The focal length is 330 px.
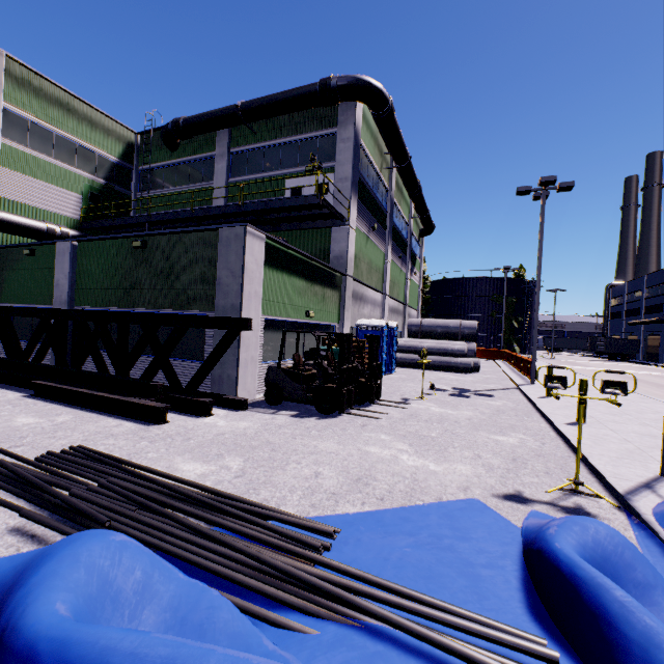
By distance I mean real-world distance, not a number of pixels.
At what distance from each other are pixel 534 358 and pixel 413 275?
2011 centimetres

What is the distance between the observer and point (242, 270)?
9336 millimetres

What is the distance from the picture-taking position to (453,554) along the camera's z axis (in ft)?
11.1

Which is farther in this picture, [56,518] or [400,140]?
[400,140]

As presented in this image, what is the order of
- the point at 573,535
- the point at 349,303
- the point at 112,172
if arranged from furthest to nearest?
the point at 112,172, the point at 349,303, the point at 573,535

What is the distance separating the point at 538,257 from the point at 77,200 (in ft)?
85.8

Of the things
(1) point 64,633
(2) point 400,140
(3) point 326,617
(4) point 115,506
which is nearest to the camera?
(1) point 64,633

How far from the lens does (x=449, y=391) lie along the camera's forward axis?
545 inches

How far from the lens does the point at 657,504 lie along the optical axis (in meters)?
4.49

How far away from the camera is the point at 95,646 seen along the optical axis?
165cm

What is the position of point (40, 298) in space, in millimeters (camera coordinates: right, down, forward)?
(-11861, -1374, 13531)

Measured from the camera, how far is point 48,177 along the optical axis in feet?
60.7

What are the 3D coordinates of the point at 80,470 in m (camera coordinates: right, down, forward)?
(-3.63, 2.00, 4.79)

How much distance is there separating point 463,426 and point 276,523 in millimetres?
6174

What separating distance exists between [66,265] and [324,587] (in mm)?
14786

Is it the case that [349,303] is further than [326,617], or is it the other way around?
[349,303]

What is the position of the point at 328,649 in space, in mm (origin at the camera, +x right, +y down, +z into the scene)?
(-24, 2065, 2156)

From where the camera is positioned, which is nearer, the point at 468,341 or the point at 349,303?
the point at 349,303

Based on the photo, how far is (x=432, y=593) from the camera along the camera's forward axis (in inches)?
111

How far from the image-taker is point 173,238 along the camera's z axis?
10.7 metres

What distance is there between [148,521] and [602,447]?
833 centimetres

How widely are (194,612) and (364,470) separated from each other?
3.47m

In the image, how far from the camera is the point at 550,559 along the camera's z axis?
276cm
